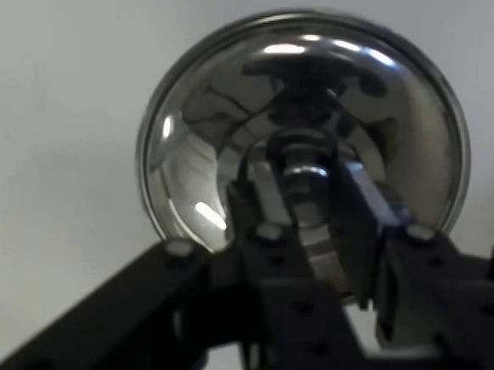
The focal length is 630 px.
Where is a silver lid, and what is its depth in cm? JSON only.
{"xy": [286, 55], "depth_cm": 18.4}
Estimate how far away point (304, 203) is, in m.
0.165
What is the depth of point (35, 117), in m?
0.251
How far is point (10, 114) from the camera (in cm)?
25.2
